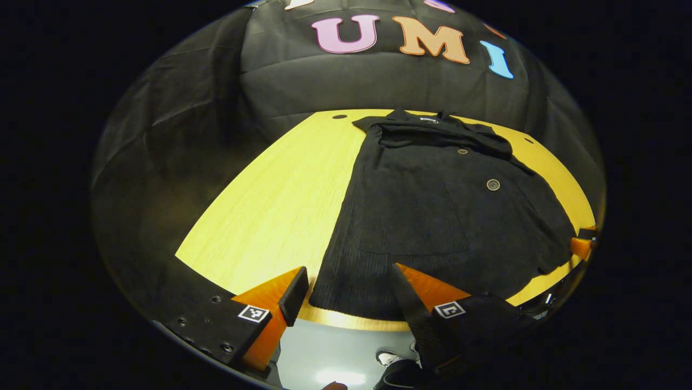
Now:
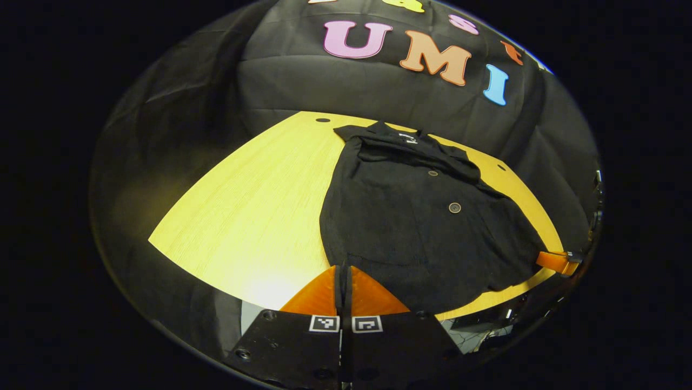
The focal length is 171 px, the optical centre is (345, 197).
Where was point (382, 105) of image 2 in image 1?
[396, 93]
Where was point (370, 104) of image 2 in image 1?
[383, 94]
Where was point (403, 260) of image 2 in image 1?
[445, 252]
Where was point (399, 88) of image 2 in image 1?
[407, 74]
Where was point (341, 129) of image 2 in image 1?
[360, 121]
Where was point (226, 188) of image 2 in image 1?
[248, 195]
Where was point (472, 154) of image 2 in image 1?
[498, 129]
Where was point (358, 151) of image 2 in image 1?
[379, 138]
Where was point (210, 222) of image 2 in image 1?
[233, 230]
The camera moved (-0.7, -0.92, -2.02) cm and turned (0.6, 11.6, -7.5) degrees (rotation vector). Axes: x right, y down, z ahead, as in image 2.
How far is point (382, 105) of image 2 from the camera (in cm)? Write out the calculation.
Match in image 1: (396, 93)
Lens distortion: too large to triangulate
Estimated depth ≈ 65.0 cm
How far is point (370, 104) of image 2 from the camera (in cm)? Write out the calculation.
Match in image 1: (383, 94)
Lens distortion: too large to triangulate
Estimated depth ≈ 65.5 cm
